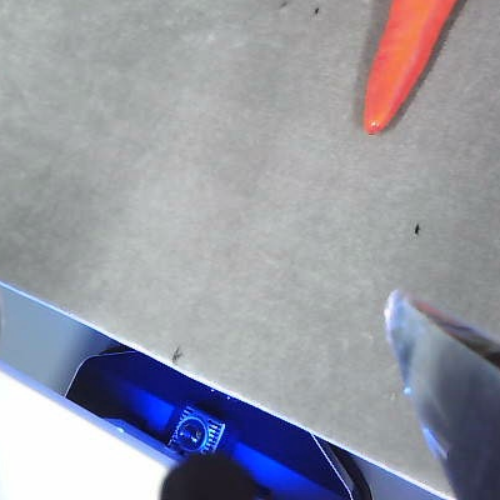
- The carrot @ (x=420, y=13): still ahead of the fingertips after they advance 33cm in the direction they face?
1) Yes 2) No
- 2) No
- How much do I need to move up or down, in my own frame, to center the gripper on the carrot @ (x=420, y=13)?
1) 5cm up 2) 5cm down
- 1) 5cm up
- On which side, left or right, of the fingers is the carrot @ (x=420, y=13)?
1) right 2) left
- 1) right
